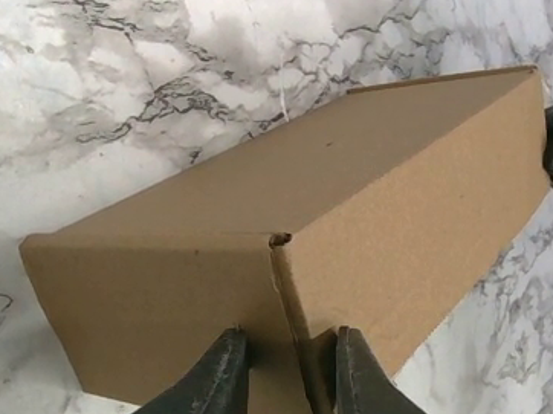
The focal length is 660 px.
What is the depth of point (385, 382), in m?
0.109
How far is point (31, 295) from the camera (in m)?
0.187
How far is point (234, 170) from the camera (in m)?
0.211
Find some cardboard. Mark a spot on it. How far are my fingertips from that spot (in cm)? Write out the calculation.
Where the fingertips would meet: at (288, 342), depth ≈ 14.9 cm
Cardboard: at (339, 226), depth ≈ 14.7 cm
Forward = object depth - fingertip depth = 14.7 - 14.9 = -0.2 cm
Right of the fingertips ≈ 1.1 cm
Down from the fingertips ≈ -2.6 cm
Straight-line distance = √(forward² + right² + down²) = √((-0.2)² + 1.1² + (-2.6)²) = 2.8 cm
